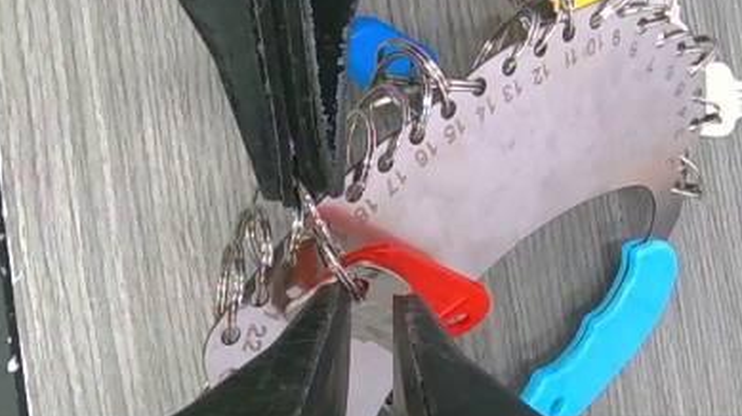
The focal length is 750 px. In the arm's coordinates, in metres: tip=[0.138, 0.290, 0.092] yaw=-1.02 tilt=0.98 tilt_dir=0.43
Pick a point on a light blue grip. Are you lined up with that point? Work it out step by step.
Light blue grip: pixel (565, 384)
Spot straight below the gripper: (357, 309)
Offset right in the picture ~ 0.070 m
Offset up in the picture ~ -0.023 m
Picture right, in the arm's axes = (cos(yaw), sin(yaw)) = (cos(-1.02), sin(-1.02)) = (0.523, -0.852)
Picture up, in the arm's axes = (-sin(yaw), cos(yaw)) = (0.852, 0.523)
Move = offset right * picture right + offset up * picture up = 0.070 * (0.523, -0.852) + (-0.023) * (0.852, 0.523) = (0.017, -0.072) m
Goal = tip + move = (0.138, 0.290) + (0.017, -0.072) = (0.155, 0.218) m
Length of the move = sqrt(0.017**2 + (-0.072)**2) = 0.074 m
Lined up (within 0.02 m)? 0.074 >= 0.02, so no
